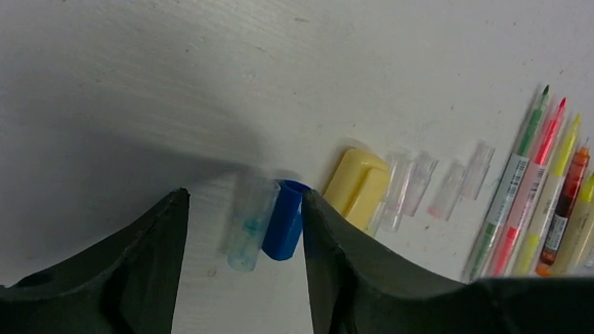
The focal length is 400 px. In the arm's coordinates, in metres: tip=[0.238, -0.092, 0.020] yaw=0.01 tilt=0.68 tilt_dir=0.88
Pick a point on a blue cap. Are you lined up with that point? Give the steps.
Blue cap: at (284, 221)
Going straight down, the gripper lands at: (235, 182)
Gap right in the image ~ 0.015 m
Gap up in the image ~ -0.015 m
Image right, in the arm's axes = (cos(yaw), sin(yaw)) = (cos(0.01), sin(0.01)) = (1.000, 0.010)
Image up, in the arm's axes = (-sin(yaw), cos(yaw)) = (-0.010, 1.000)
Move = gap right * image right + gap up * image up = 0.015 * (1.000, 0.010) + (-0.015) * (-0.010, 1.000) = (0.015, -0.015) m
Target = tip + move = (0.238, -0.092) + (0.015, -0.015) = (0.253, -0.107) m
Distance to move = sqrt(0.015**2 + (-0.015)**2) = 0.021 m
Lined up (within 0.02 m)? 0.021 >= 0.02, so no
